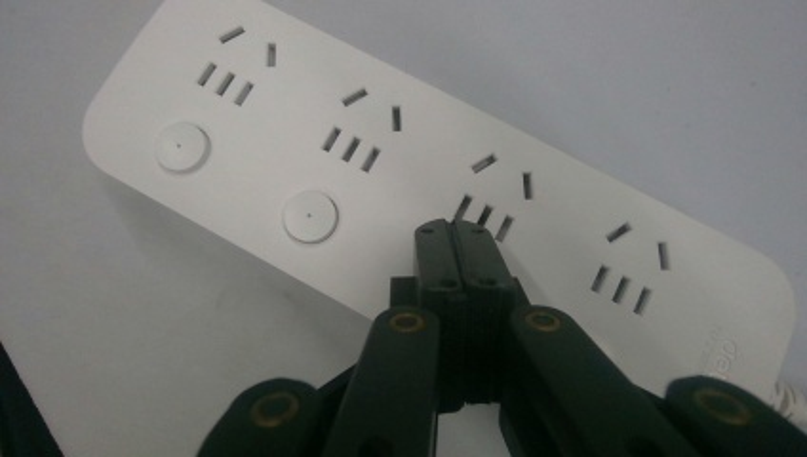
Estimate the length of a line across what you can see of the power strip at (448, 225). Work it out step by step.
Real size ~ 20.1 cm
Edge pixels: (121, 62), (771, 387)
Size in pixels = sqrt((771 - 121)**2 + (387 - 62)**2) = 727 px
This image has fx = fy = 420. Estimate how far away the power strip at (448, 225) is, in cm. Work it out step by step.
Distance from the camera = focal length * real size / size in pixels = 420 * 20.1 / 727 = 11.6 cm
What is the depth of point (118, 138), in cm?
11.7
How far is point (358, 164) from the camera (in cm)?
11.6
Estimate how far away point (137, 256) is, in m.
0.14
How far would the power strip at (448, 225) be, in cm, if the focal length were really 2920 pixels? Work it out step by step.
Distance from the camera = focal length * real size / size in pixels = 2920 * 20.1 / 727 = 80.7 cm
